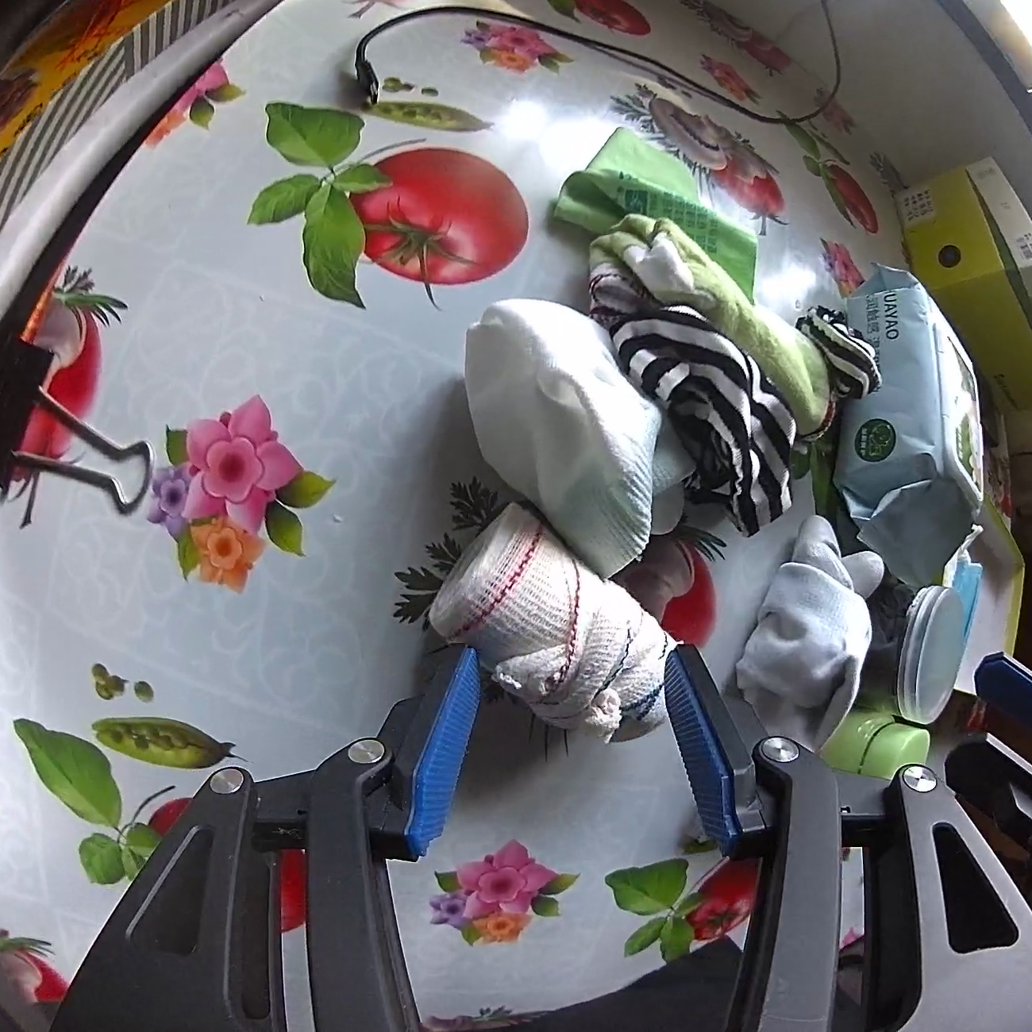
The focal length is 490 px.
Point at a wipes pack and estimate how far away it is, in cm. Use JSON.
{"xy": [908, 464], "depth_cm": 19.1}
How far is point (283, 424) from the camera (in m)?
0.13
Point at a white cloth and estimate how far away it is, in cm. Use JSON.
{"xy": [564, 428], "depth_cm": 11.7}
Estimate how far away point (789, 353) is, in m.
0.16
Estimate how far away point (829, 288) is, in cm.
24.3
